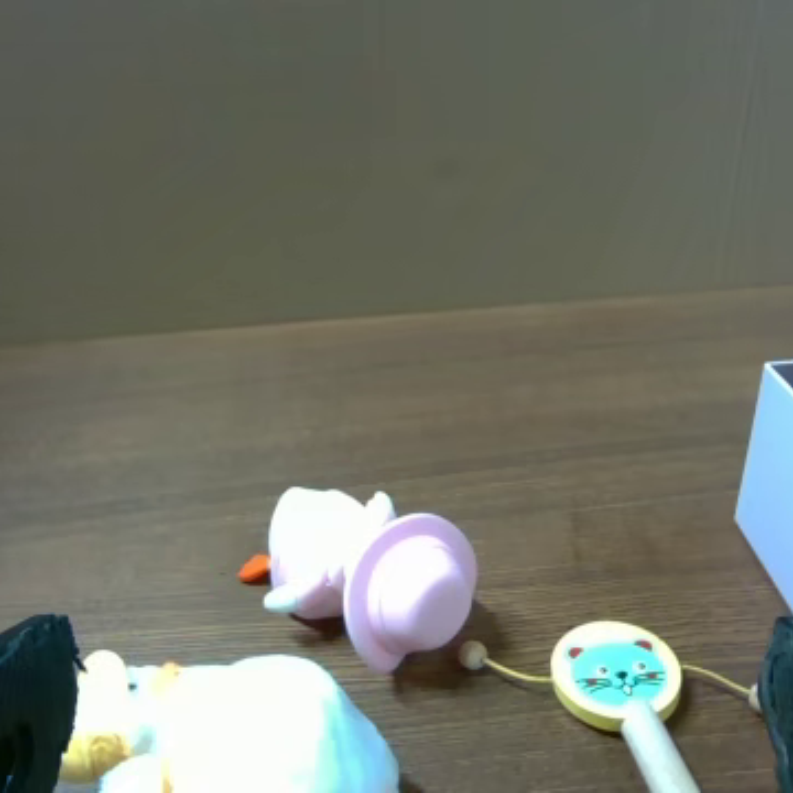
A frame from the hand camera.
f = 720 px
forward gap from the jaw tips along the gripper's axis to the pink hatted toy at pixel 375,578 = 14.9cm
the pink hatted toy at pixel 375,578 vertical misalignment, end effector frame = down by 11.4cm
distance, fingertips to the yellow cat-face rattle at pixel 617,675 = 21.4cm
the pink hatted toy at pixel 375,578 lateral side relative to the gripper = left
